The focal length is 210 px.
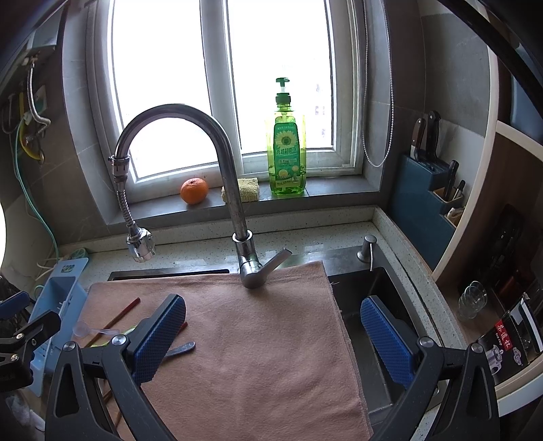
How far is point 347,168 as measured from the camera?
583 millimetres

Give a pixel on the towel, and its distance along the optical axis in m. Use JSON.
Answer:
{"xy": [264, 338], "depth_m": 0.279}

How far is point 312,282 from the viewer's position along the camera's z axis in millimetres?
356

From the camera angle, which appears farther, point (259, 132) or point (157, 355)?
point (259, 132)

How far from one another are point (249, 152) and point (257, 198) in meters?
0.187

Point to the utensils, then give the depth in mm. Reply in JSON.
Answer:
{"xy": [180, 348], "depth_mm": 266}

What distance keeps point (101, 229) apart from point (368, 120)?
0.847m

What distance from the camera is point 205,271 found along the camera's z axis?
17.64 inches

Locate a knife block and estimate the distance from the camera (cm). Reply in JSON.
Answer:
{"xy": [427, 203], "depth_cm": 36.2}

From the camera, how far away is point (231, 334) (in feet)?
0.945

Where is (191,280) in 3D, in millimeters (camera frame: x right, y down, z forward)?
(-153, 83, 370)

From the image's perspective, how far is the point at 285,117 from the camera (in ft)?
1.291

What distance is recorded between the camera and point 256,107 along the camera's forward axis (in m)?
0.504

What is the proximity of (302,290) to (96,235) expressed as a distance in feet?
2.117

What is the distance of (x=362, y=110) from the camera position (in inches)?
18.32

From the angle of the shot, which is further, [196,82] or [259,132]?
[259,132]

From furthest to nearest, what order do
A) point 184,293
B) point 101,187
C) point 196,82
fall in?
1. point 101,187
2. point 196,82
3. point 184,293

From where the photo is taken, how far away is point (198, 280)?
370mm

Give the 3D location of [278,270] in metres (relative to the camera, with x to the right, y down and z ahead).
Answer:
(0.010, 0.063, 0.384)

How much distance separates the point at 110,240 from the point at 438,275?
33.04 inches
